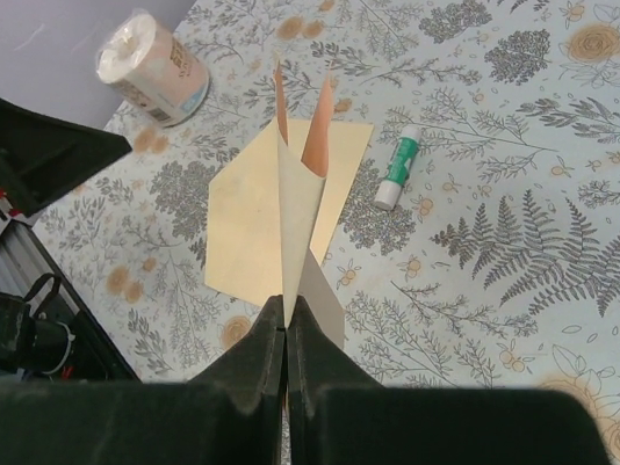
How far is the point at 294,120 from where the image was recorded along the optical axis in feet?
1.790

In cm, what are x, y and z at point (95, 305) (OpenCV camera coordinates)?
(-28.1, 9.6, 58.2)

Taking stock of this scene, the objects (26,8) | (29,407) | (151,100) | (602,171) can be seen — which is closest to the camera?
(29,407)

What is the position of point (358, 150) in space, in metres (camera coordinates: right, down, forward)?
(0.050, -0.086, 0.485)

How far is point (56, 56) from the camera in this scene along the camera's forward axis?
2.269ft

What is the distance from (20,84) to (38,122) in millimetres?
506

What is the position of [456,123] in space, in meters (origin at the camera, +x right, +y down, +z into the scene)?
(0.140, -0.104, 0.444)

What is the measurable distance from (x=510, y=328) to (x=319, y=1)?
0.478 meters

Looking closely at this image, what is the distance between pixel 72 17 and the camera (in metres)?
0.685

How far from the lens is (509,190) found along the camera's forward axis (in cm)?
39.6

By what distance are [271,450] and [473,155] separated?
41.7cm

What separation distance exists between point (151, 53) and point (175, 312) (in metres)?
0.317

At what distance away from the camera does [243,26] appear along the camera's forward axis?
2.193 ft

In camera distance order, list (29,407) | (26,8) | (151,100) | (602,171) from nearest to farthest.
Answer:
1. (29,407)
2. (602,171)
3. (151,100)
4. (26,8)

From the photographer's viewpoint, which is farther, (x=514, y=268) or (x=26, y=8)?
(x=26, y=8)

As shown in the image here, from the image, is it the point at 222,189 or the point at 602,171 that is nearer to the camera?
the point at 602,171

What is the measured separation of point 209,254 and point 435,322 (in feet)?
0.878

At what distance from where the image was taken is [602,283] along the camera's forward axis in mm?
338

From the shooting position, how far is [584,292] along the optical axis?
0.340 meters

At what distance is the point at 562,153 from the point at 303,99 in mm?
289

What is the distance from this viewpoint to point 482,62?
45.8 cm

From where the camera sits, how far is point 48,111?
2.349 feet

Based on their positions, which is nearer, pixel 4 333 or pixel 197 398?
pixel 197 398
